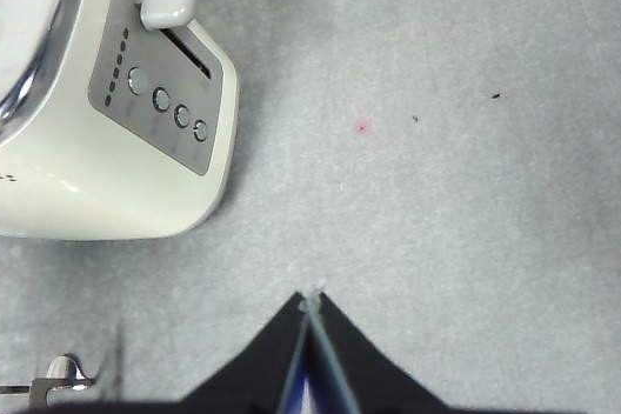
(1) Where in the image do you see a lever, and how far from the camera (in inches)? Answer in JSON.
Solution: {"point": [168, 2], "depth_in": 10.4}
